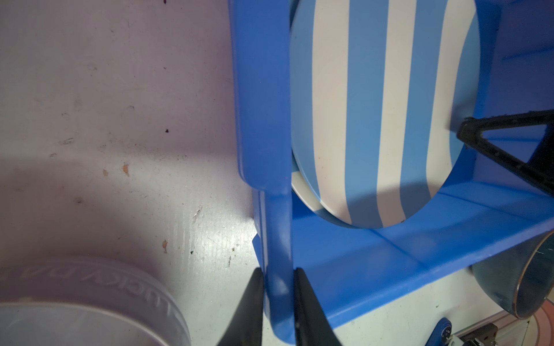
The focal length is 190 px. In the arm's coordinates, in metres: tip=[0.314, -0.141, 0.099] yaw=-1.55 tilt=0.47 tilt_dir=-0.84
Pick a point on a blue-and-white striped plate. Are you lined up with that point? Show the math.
Blue-and-white striped plate: at (385, 58)
Where the gripper would land: (277, 281)
Offset right in the picture ≈ 0.098 m
Offset up in the picture ≈ 0.117 m
Picture right, in the arm's axes = (cos(yaw), sin(yaw)) = (cos(-1.55), sin(-1.55)) = (0.021, -1.000)
Picture up, in the arm's axes = (-sin(yaw), cos(yaw)) = (1.000, 0.021)
Move = offset right * picture right + offset up * picture up = 0.098 * (0.021, -1.000) + 0.117 * (1.000, 0.021) = (0.119, -0.096) m
Target = tip + move = (0.314, -0.141) + (0.119, -0.096) = (0.433, -0.237) m
Length of the move = sqrt(0.119^2 + (-0.096)^2) = 0.153 m
Lined up (within 0.02 m)? 0.153 >= 0.02, so no
